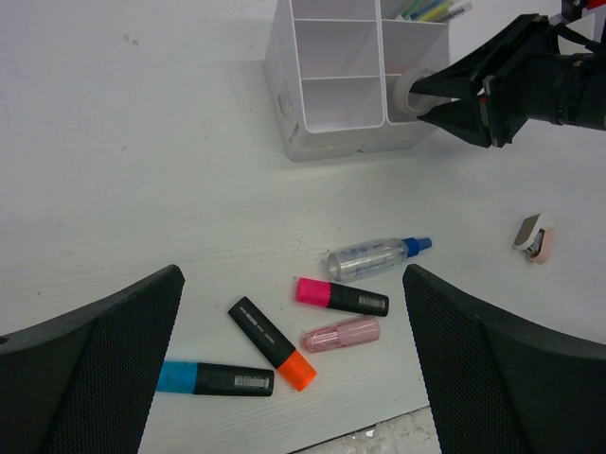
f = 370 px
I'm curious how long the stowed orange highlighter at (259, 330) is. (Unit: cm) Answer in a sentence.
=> My estimate is 10.4 cm.
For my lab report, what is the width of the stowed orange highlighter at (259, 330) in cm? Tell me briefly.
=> The stowed orange highlighter at (259, 330): about 2.7 cm.
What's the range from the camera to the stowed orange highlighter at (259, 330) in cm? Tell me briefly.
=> Depth: 35.7 cm.
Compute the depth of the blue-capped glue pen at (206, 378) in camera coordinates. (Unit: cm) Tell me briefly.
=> Depth: 32.9 cm.
